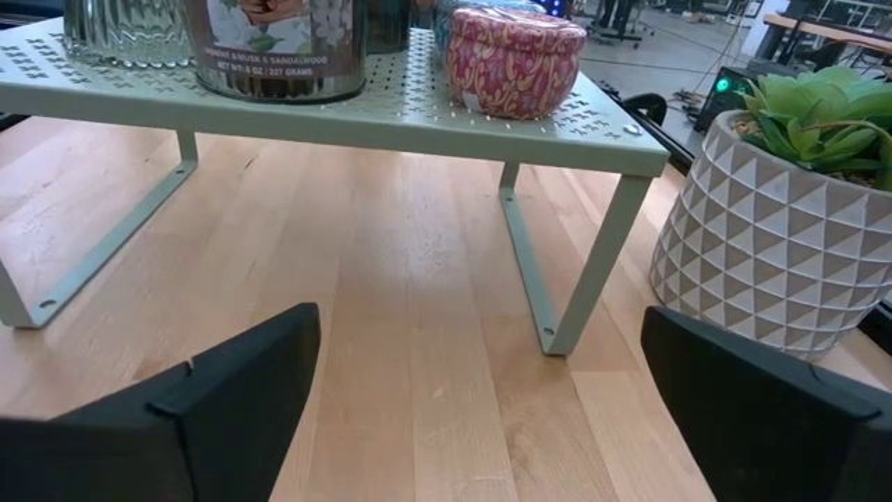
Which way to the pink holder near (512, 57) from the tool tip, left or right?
Right.
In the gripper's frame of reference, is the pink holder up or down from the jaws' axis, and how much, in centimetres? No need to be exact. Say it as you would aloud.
Up by seven centimetres.
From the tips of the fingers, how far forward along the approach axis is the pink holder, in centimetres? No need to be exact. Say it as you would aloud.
Eleven centimetres.
